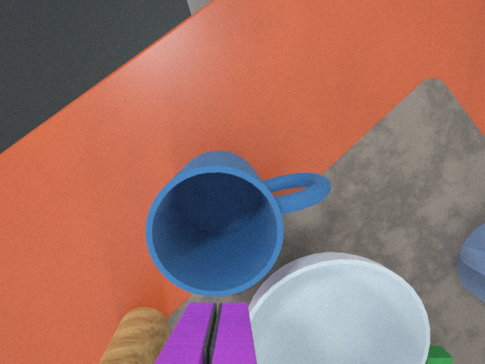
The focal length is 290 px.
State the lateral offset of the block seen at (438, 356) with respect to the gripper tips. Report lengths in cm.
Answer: Right: 17.6 centimetres.
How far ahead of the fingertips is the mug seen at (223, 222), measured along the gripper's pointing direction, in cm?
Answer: Around 11.3 centimetres.
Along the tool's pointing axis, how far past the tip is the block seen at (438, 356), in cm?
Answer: Around 13.9 centimetres.
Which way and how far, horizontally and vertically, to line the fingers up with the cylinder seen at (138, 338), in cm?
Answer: Left: 6.4 centimetres and down: 5.9 centimetres.
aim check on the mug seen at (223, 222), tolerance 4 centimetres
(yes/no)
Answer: Yes.
